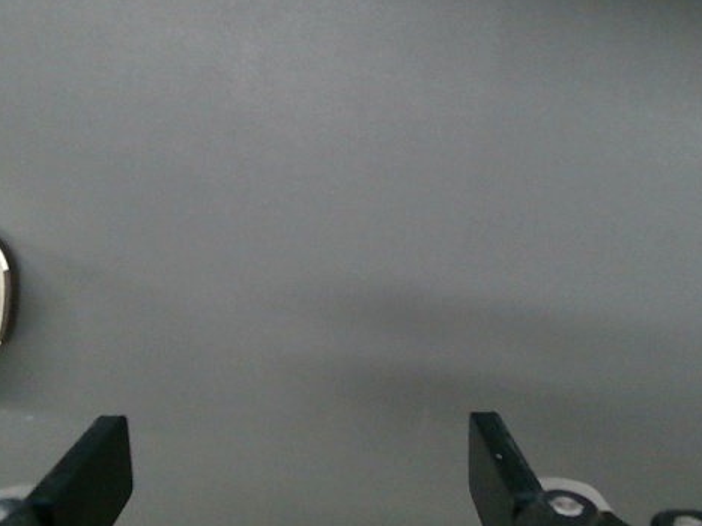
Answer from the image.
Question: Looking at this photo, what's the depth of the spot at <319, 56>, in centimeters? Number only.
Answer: 50.2

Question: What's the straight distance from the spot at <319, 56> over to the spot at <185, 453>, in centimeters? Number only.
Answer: 40.0

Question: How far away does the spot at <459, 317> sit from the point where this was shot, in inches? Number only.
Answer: 21.6

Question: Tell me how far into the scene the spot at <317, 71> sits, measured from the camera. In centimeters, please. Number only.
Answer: 50.4

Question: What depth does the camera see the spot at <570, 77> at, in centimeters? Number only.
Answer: 50.4

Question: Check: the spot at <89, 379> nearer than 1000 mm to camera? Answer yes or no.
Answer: Yes.

